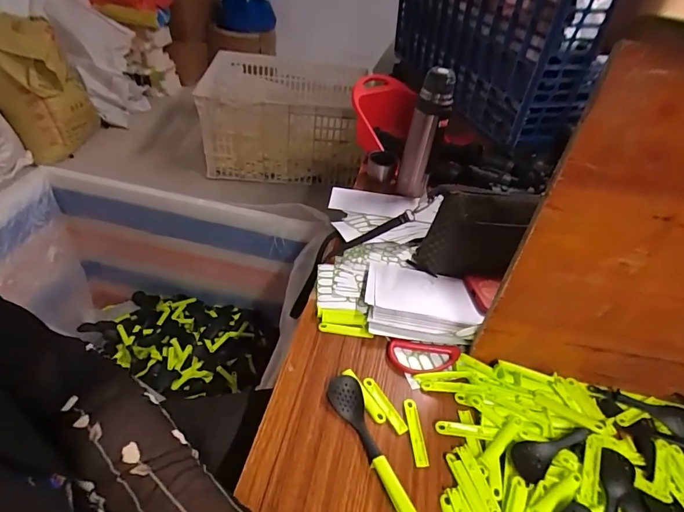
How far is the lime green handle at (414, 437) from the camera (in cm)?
47.4
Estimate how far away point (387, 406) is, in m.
0.495
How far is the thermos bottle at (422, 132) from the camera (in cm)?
78.9
